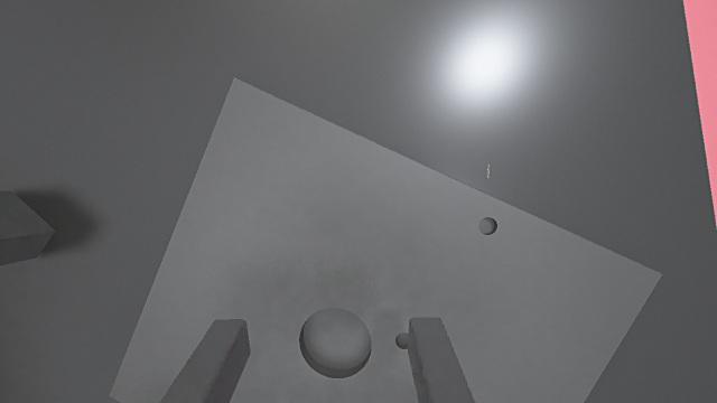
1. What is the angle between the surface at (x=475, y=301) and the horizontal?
~0°
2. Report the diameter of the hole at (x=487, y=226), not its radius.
~0.008 m
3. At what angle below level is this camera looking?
~82°
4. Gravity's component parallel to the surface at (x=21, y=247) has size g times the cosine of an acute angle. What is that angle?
~0°
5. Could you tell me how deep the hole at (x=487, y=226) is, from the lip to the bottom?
~0.004 m
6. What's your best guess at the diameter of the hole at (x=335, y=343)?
~0.036 m
